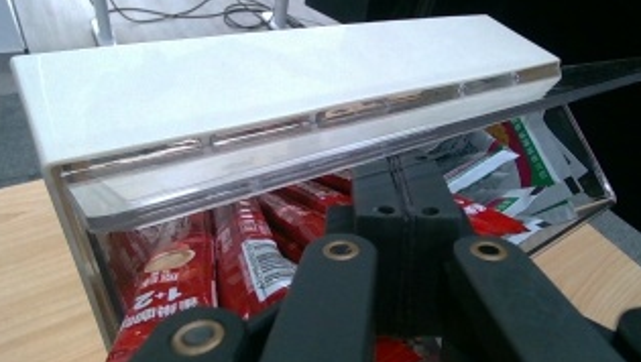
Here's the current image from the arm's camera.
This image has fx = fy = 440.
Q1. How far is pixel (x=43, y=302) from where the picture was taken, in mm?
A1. Approx. 365 millimeters.

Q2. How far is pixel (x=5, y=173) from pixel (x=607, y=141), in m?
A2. Approx. 1.756 meters.

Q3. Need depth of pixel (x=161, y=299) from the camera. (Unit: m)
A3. Approx. 0.126 meters.

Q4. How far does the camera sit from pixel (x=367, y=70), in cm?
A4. Approx. 21.0 centimeters.

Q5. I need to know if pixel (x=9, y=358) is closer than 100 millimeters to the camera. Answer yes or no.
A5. No.

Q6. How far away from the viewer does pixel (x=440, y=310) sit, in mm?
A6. Approx. 86 millimeters.

